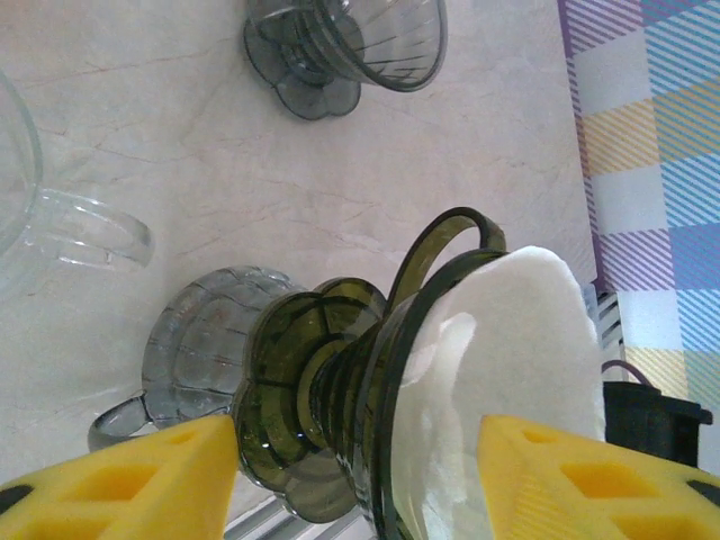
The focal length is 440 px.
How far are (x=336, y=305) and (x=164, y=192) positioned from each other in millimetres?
122

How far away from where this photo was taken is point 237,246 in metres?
0.263

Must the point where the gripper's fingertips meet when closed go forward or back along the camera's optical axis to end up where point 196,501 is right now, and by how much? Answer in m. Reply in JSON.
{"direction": "back", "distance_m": 0.022}

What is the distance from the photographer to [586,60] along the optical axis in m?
0.621

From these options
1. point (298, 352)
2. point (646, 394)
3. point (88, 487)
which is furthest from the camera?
point (646, 394)

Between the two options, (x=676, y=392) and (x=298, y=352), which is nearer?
(x=298, y=352)

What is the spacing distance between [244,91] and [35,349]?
18.0 cm

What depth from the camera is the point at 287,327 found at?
0.168 m

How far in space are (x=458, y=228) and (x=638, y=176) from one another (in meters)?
0.587

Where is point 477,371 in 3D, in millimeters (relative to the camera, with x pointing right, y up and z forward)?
(32, -26, 115)

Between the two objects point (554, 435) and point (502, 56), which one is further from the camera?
point (502, 56)

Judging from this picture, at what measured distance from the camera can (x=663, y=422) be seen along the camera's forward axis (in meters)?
0.348

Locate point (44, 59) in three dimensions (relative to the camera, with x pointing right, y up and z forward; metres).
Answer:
(-0.144, 0.099, 0.203)

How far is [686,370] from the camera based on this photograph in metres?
0.619

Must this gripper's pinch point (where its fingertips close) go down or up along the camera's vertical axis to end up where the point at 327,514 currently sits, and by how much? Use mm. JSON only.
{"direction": "down", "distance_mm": 58}

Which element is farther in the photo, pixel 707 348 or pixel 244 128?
pixel 707 348

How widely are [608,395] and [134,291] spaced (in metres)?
0.372

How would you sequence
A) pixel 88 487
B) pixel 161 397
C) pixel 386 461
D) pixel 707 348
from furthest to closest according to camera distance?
pixel 707 348 → pixel 161 397 → pixel 386 461 → pixel 88 487

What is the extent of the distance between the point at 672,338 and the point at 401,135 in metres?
0.533

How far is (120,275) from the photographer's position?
221 millimetres

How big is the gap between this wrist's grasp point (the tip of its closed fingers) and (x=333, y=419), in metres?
0.048

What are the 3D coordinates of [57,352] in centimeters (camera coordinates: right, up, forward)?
(-13.7, -3.7, 20.2)

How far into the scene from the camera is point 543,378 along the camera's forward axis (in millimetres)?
133

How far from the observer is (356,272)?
32.3cm

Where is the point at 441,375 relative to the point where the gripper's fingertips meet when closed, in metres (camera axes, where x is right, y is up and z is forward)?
(0.020, 0.011, 0.011)

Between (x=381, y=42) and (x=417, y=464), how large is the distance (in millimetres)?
268

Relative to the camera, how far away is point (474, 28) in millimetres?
440
